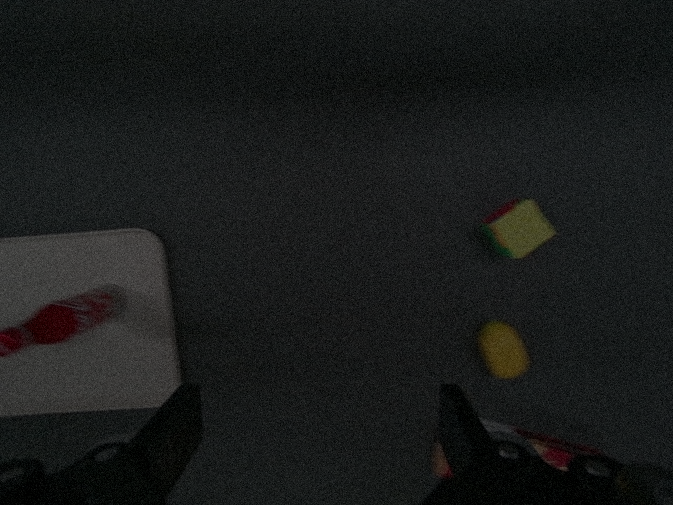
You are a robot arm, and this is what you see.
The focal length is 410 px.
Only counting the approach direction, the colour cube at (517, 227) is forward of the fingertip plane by 0.368 m.
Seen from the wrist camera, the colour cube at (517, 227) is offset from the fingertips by 0.232 m to the right.
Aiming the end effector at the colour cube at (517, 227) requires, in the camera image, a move up.
